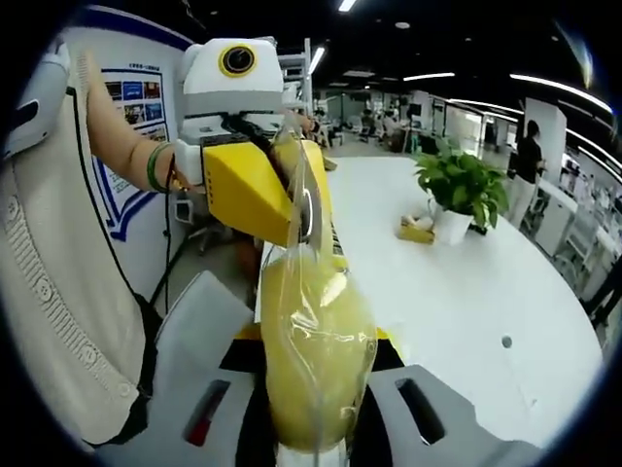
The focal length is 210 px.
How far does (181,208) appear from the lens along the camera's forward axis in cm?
161.8

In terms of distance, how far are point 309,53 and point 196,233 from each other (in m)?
2.25

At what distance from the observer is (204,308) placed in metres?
0.34

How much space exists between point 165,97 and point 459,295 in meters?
2.66

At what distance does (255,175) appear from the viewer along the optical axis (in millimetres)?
62

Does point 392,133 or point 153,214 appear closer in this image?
point 153,214

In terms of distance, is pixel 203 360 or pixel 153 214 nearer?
pixel 203 360

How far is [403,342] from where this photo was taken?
362mm

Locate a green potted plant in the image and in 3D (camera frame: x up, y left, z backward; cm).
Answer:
(462, 190), at (11.5, -43.4, -47.3)

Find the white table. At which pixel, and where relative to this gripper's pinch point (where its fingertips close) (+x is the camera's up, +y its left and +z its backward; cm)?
(466,292), offset (-12.2, -42.7, -31.4)

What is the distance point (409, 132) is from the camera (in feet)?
15.65

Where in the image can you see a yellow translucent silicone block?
(316, 355)

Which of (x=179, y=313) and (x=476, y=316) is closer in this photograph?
(x=179, y=313)

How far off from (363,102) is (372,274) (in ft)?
20.60

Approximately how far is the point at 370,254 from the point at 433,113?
6289 millimetres

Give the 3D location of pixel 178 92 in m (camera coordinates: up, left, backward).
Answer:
(1.570, 1.541, -1.574)

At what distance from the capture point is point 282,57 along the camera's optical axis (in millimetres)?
1519

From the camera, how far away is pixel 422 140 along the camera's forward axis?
4817 millimetres

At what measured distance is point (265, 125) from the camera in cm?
12.2

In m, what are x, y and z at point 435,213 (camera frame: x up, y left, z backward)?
(0.057, -0.433, -0.628)
